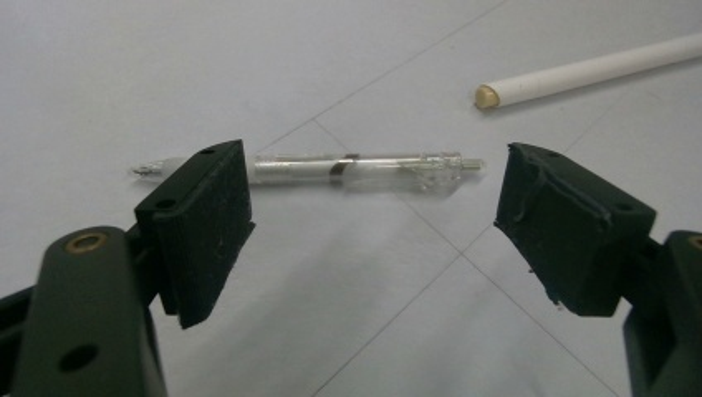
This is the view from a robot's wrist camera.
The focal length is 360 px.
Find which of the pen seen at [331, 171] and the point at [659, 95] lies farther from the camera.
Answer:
point at [659, 95]
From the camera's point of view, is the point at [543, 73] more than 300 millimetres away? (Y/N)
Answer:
N
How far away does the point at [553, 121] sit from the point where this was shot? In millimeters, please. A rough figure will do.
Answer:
176
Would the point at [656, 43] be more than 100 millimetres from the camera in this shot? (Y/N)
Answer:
Y
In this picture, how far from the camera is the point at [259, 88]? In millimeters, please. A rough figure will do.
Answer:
185
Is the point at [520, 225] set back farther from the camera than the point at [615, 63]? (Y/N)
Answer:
N
